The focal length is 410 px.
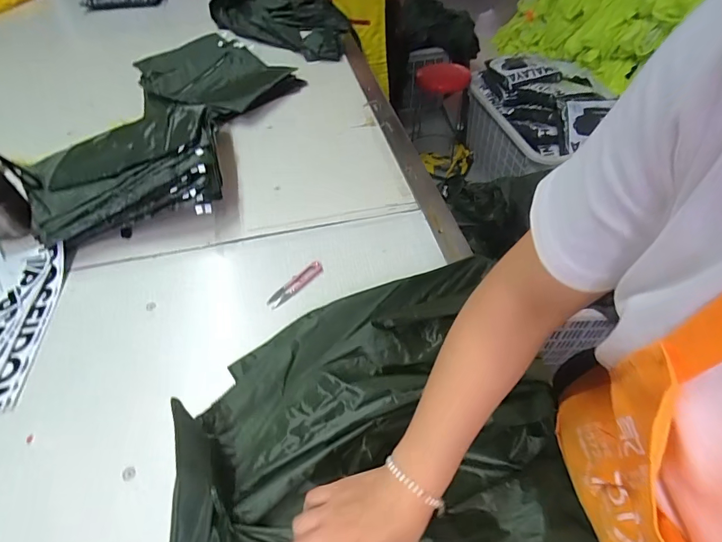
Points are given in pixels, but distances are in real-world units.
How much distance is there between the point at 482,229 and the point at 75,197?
103.2 cm

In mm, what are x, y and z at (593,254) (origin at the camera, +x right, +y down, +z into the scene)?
(155, -11, 271)

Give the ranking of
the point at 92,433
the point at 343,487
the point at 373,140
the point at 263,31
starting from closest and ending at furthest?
the point at 343,487 < the point at 92,433 < the point at 373,140 < the point at 263,31

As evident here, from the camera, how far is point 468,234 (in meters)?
1.216

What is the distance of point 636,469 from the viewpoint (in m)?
0.274

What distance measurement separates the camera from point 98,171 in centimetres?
74.0

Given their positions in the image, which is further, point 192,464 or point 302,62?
point 302,62

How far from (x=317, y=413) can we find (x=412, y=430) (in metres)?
0.128

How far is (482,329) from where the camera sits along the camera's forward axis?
0.363 m

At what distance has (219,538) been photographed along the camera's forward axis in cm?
40.2

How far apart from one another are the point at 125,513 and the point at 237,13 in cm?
132.5

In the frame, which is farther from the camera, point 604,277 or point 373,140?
point 373,140

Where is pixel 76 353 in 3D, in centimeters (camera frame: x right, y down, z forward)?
(-40.0, 11.6, 57.4)

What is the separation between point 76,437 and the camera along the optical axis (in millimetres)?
501

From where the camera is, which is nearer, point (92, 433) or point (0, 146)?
point (92, 433)

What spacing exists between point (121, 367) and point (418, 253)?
1.513ft

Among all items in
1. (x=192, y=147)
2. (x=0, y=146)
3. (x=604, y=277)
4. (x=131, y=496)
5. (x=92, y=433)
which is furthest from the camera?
(x=0, y=146)

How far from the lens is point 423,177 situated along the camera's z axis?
0.815 metres

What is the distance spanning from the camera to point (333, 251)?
67.3cm

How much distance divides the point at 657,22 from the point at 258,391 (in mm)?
2610

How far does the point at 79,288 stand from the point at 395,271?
0.496m

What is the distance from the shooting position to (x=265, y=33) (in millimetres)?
1246

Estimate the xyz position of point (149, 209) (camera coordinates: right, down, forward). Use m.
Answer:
(-0.353, -0.103, 0.682)
